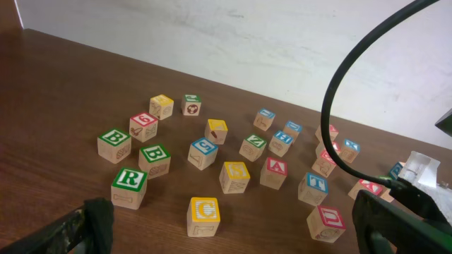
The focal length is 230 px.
Tell me how much farther the gripper must advance to line up with the yellow-faced cube at pixel <234, 175>. Round it. Tell me briefly.
17 cm from the fingertips.
Sideways, where's the yellow-faced cube at pixel <234, 175> compared to the fingertips? Round it. Tell me briefly.
Close to 1 cm to the right.
